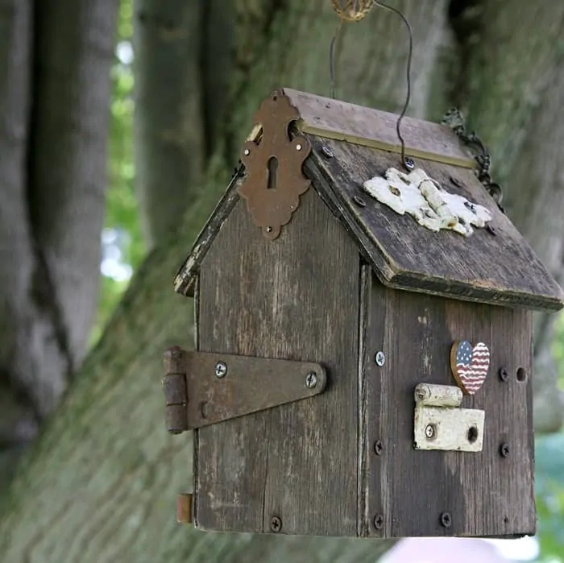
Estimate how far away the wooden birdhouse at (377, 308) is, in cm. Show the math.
Opposite edges: (338, 99), (338, 536)
Physical size ≈ 22.4 cm
Size in the image = 536 - 99 = 437 px
Focal length ≈ 3220 px
Distance from the camera = focal length × physical size / size in the image = 3220 × 22.4 / 437 = 165.1 cm
